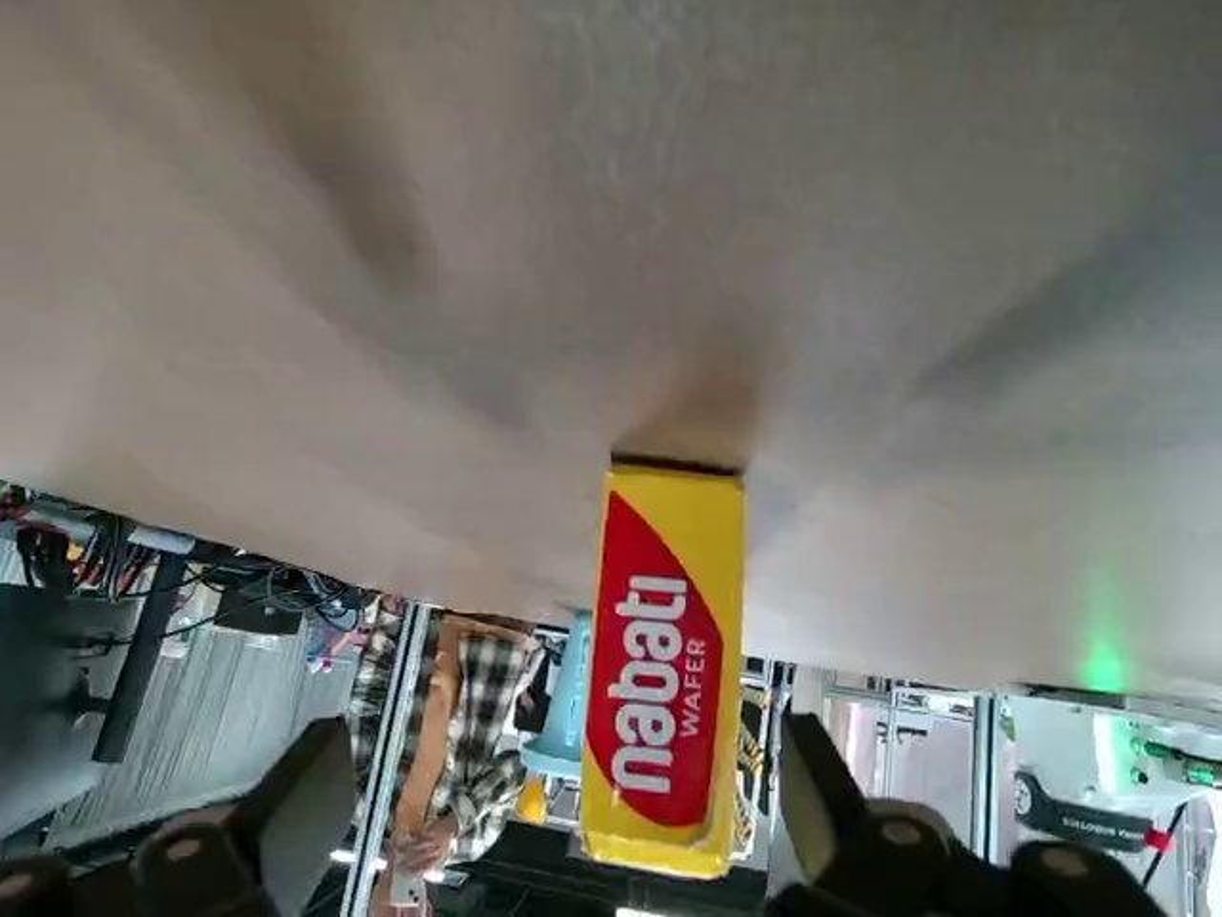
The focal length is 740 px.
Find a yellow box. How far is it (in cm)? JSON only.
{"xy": [659, 755], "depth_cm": 16.4}
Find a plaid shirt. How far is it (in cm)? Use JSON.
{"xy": [482, 782], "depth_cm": 193.1}
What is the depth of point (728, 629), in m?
0.17
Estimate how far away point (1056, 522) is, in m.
0.18
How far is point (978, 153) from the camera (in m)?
0.07
